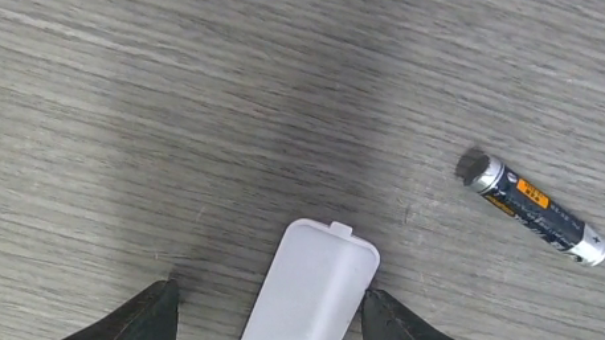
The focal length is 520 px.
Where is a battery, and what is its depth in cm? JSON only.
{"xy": [515, 195], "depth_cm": 13.1}
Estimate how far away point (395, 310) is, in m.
0.12
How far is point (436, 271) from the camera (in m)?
0.15
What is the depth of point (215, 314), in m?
0.15
